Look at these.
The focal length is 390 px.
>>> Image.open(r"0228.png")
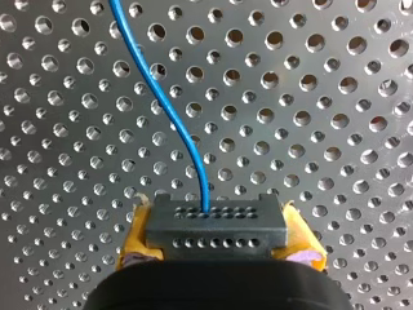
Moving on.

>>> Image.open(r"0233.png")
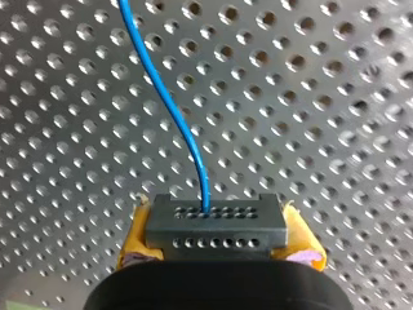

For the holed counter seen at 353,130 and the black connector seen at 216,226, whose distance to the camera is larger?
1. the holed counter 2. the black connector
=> 1
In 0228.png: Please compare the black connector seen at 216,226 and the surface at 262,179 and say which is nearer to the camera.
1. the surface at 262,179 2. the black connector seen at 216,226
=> 2
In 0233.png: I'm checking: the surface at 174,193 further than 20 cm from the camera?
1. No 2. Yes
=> 2
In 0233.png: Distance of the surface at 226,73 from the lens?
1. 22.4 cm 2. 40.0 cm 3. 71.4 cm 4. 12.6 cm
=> 1
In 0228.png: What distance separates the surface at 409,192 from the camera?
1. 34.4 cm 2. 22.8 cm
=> 2
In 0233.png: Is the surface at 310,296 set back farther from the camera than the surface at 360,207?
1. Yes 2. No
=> 2
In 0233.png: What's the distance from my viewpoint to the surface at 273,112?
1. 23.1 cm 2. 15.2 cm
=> 1
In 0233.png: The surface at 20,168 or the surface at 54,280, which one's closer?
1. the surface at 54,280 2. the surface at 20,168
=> 2
